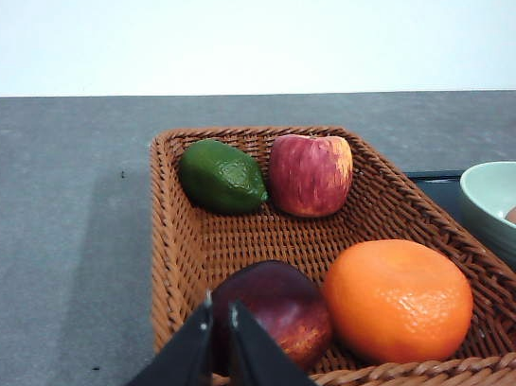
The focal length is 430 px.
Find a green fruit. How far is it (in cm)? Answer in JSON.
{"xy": [220, 178], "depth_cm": 35.1}
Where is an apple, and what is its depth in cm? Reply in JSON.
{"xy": [311, 166], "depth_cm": 33.7}
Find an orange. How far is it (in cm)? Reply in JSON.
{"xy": [400, 304], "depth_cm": 21.3}
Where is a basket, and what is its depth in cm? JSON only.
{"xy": [199, 245], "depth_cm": 33.4}
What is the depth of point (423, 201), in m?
0.30
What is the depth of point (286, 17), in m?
0.68
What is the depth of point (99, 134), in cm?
56.0
